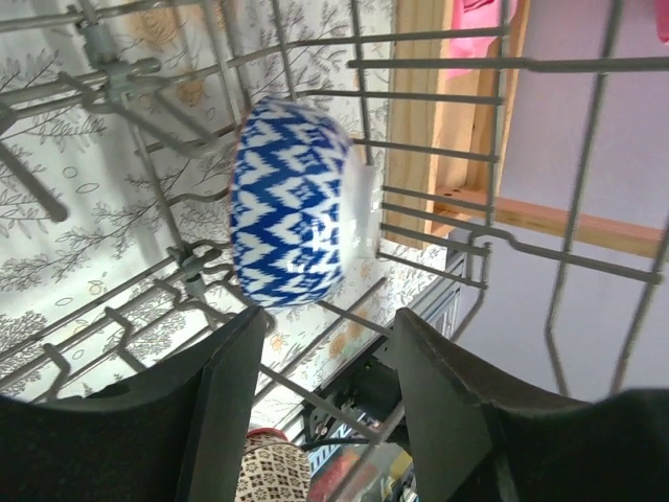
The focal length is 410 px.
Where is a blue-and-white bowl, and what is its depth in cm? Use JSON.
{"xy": [293, 204], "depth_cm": 17.6}
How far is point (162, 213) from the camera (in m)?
0.240
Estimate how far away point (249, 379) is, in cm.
11.4
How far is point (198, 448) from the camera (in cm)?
7.2
